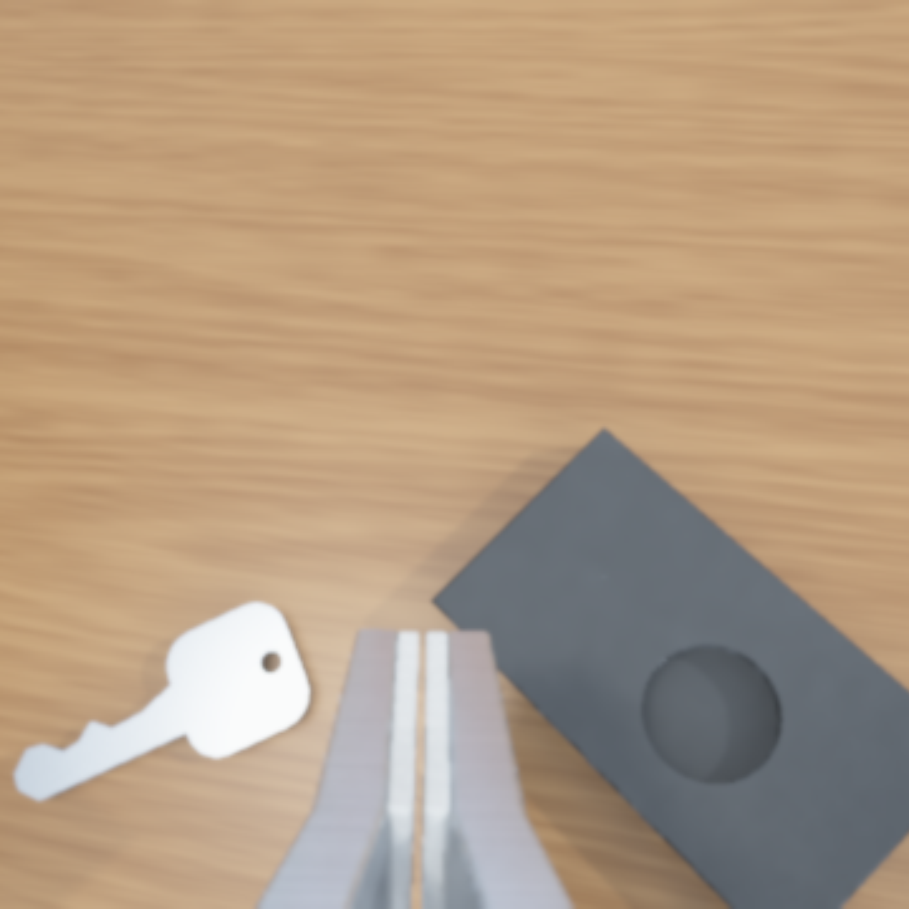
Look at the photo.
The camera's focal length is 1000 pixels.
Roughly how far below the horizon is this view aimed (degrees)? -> 70
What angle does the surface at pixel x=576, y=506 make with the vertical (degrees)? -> 90
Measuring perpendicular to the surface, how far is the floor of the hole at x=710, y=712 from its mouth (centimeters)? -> 0.4
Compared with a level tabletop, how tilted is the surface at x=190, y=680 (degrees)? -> 0
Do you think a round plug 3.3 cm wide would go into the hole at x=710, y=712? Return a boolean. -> false
